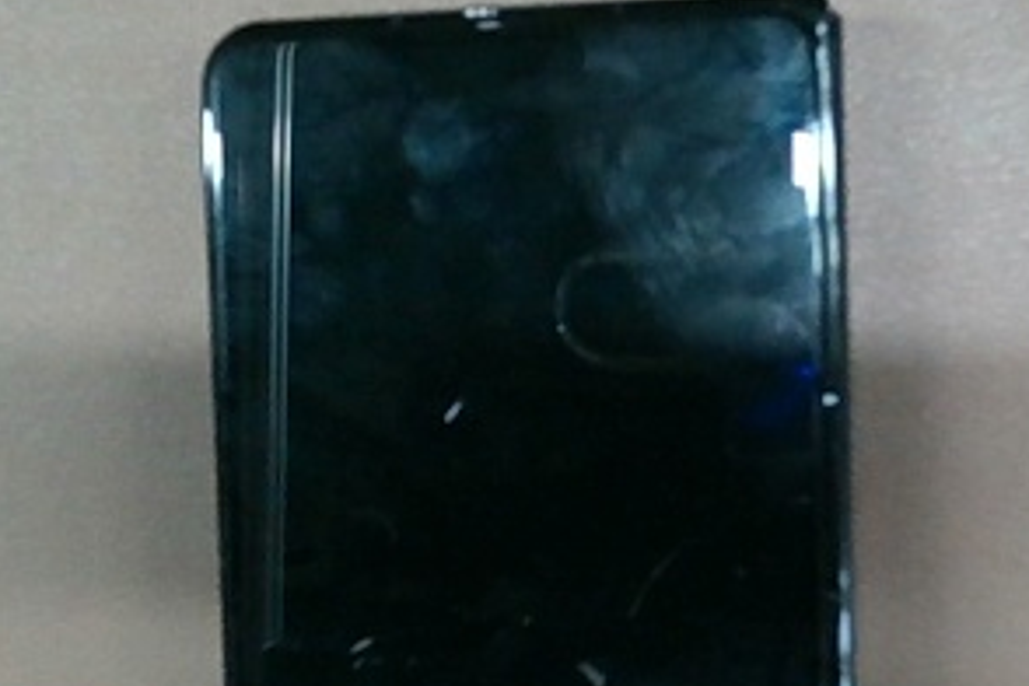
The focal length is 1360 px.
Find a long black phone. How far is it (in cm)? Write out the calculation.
Position in the image: (526, 596)
Opposite edges: (221, 602), (847, 588)
Span in pixels = √((847 − 221)² + (602 − 588)²) = 626 px
Physical span ≈ 6.7 cm
Depth = focal length × physical span / span in pixels = 1360 × 6.7 / 626 = 14.6 cm
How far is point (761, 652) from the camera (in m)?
0.137
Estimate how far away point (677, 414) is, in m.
0.136
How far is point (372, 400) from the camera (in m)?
0.141
